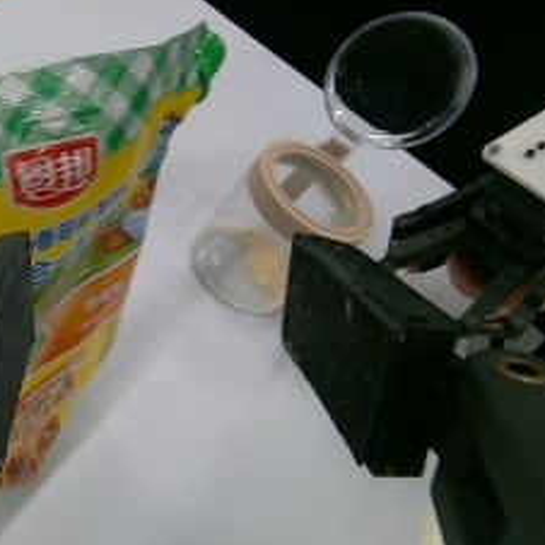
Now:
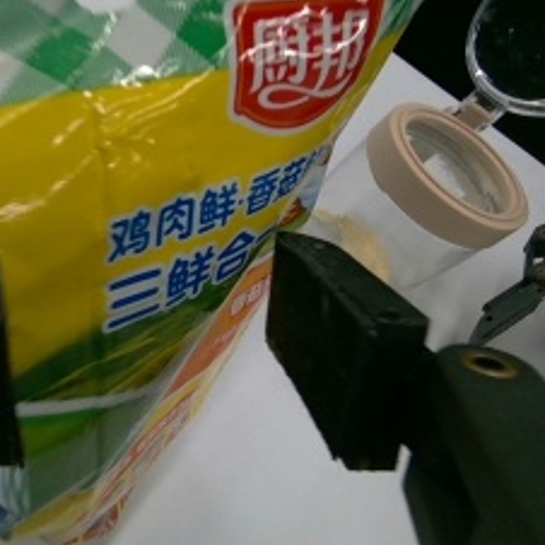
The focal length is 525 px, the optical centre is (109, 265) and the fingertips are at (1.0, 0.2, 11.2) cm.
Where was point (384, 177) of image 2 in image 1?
[259, 204]
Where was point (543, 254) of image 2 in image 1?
[398, 238]
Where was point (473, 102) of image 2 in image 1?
[339, 136]
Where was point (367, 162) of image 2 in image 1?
[248, 194]
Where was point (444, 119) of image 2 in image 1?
[312, 153]
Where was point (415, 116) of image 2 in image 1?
[287, 152]
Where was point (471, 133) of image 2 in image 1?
[334, 164]
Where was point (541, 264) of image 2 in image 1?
[396, 245]
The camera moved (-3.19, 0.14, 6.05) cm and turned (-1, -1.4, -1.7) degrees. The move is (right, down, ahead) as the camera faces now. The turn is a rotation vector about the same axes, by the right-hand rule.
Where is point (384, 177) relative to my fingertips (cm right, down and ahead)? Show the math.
In image 1: (259, 204)
Lens distortion: small
Corrected for the turn = (259, 204) rotated by (1, 1.4, 1.7) degrees = (275, 199)
Parallax in x = 275 - 384 = -109 px
Pixels from centre = 275 - 109 = 166 px
Depth = (focal length * move right - pixels from centre * move ahead) / parallax = (525 * (-3.19) - 166 * 6.05) / (-109) = (-1674.75 - 1004.3) / (-109) = -2679.05 / (-109) = 24.6 cm
Right of the camera ≈ 13.1 cm
Down from the camera ≈ -4.2 cm
Offset = (right, down, depth) - fingertips = (13.1, -4.2, 24.6) - (1.0, 0.2, 11.2) = (12.1, -4.4, 13.4) cm
Between the fingers? no
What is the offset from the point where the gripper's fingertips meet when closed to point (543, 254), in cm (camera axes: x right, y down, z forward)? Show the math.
In image 1: (398, 238)
Lens distortion: small
Corrected for the turn = (398, 238) rotated by (1, 1.4, 1.7) degrees = (416, 237)
Parallax in x = 416 - 543 = -127 px
Pixels from centre = 416 - 109 = 307 px
Depth = (focal length * move right - pixels from centre * move ahead) / parallax = (525 * (-3.19) - 307 * 6.05) / (-127) = (-1674.75 - 1857.35) / (-127) = -3532.1 / (-127) = 27.8 cm
Right of the camera ≈ 23.3 cm
Down from the camera ≈ -0.6 cm
Offset = (right, down, depth) - fingertips = (23.3, -0.6, 27.8) - (1.0, 0.2, 11.2) = (22.3, -0.8, 16.6) cm
Between the fingers? no
